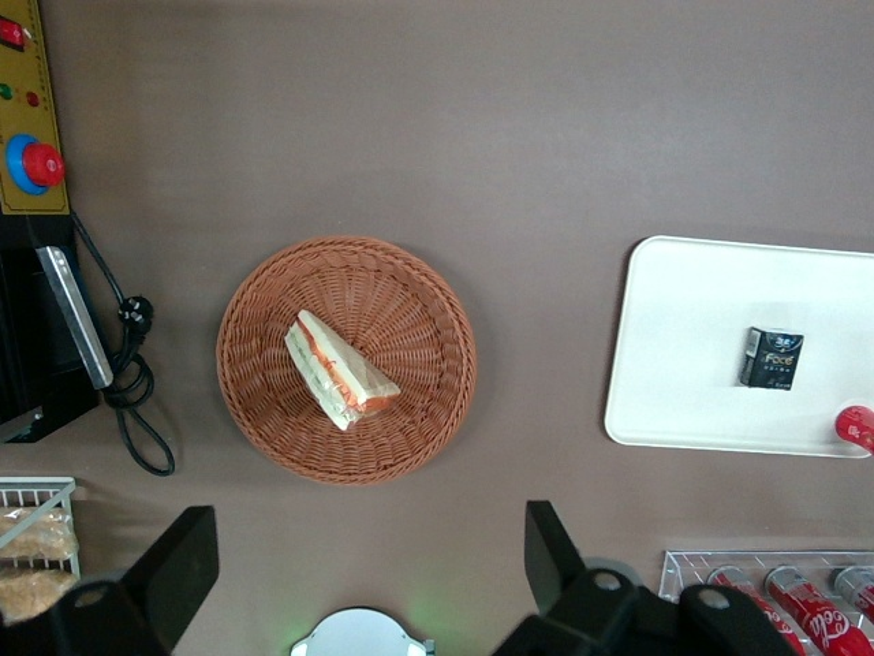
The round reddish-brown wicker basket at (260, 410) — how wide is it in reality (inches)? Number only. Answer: 11.5
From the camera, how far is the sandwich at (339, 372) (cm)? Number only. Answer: 55.4
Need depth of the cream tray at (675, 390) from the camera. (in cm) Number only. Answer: 67.1
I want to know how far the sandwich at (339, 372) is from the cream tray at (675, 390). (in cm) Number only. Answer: 42.2
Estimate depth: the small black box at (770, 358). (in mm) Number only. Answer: 636
